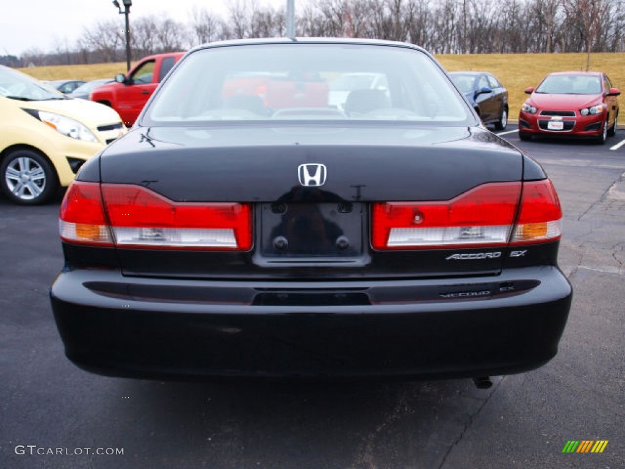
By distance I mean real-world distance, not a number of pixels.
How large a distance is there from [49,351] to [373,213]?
208 centimetres

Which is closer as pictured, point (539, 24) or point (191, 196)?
point (191, 196)

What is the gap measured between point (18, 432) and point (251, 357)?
1.13 meters

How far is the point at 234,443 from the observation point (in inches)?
90.4

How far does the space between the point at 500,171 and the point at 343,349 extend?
806mm

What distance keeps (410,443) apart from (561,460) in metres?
0.55

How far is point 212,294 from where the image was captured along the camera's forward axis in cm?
194

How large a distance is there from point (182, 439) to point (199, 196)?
3.32 ft

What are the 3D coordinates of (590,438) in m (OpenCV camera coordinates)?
(1.10, 0.81, 2.34)

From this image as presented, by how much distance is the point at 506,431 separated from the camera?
2.38m

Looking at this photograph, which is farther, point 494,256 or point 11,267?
point 11,267

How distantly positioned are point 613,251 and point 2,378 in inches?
185

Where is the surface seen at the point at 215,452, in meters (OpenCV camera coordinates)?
(-0.37, 0.83, 2.23)

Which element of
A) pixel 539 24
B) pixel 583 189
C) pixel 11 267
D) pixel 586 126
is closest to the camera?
pixel 11 267

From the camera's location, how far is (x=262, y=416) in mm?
2482

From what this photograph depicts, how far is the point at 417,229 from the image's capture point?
198 centimetres

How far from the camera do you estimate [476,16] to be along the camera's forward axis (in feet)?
226

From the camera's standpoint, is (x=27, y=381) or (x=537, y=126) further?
(x=537, y=126)

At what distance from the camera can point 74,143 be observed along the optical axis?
6641 mm

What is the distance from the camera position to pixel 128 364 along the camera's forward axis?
6.64ft

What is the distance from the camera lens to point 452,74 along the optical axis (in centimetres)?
1546

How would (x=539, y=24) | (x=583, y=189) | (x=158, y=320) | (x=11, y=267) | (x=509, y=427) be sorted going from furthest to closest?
(x=539, y=24) > (x=583, y=189) > (x=11, y=267) > (x=509, y=427) > (x=158, y=320)

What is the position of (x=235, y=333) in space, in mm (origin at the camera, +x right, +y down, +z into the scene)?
(-249, 322, 1920)
